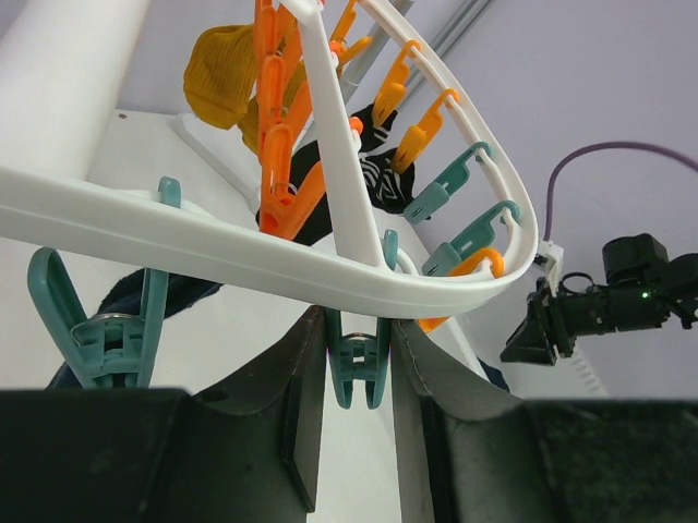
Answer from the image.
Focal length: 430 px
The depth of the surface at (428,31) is 0.781 m.
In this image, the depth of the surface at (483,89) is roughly 0.786 m.
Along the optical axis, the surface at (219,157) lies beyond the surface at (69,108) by 0.568 m.
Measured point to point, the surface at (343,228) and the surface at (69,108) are 0.074 m apart.
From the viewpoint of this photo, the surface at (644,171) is 0.635 m away.
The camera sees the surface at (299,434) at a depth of 0.081 m.
